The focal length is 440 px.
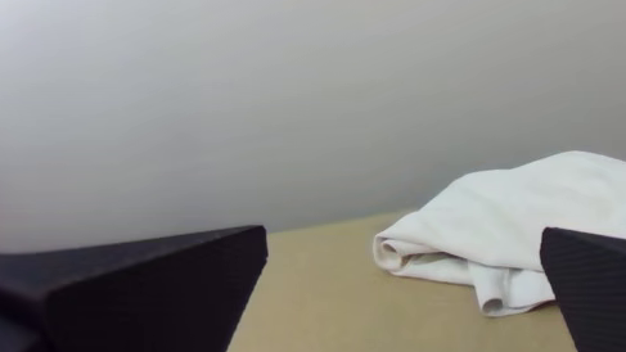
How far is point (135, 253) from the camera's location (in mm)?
70

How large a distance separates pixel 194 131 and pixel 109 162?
8.14 inches

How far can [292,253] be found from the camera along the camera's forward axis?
0.525 metres

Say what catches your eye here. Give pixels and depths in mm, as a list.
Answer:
- folded white cloth (575, 204): 326 mm

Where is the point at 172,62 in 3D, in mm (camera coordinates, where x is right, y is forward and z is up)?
(-242, 701, 182)

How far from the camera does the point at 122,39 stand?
71.1 centimetres

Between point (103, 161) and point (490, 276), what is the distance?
72.2 centimetres

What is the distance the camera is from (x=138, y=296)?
0.065 meters

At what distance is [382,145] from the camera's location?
2.195 ft

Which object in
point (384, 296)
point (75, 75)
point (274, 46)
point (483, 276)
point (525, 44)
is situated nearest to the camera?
point (483, 276)

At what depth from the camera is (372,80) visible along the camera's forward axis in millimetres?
643

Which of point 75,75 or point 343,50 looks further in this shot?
point 75,75

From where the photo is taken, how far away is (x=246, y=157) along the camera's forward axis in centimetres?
72.0

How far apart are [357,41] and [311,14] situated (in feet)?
0.269

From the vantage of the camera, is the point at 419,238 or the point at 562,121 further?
the point at 562,121

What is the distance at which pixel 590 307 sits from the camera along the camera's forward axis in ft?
0.244

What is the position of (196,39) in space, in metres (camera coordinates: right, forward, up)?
(-0.198, 0.681, 0.215)

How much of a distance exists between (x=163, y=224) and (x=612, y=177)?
28.38 inches
